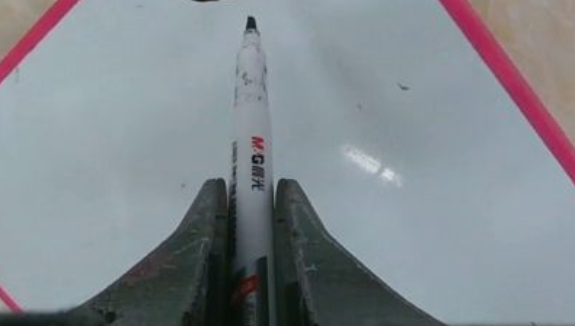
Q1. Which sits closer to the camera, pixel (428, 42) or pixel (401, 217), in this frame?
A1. I'd say pixel (428, 42).

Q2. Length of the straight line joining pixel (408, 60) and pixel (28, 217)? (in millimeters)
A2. About 195 mm, straight-line.

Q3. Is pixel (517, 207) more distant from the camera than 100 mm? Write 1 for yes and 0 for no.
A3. 1

